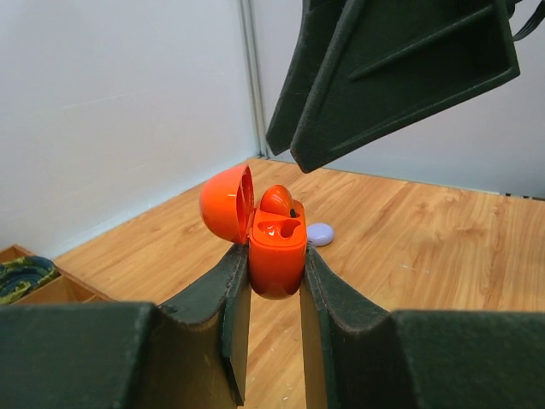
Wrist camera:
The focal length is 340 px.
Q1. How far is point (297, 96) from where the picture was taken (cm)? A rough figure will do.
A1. 18

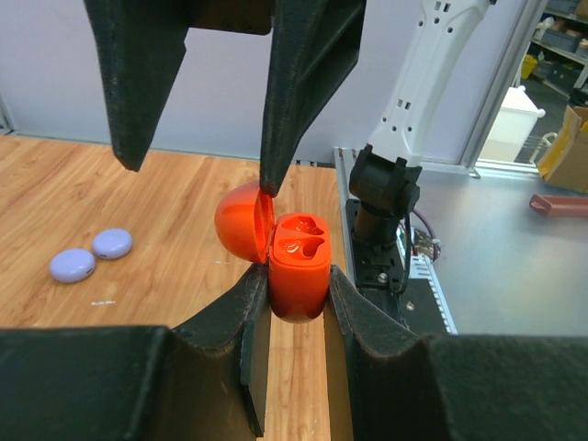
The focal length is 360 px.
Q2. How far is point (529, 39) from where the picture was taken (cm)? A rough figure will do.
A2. 64

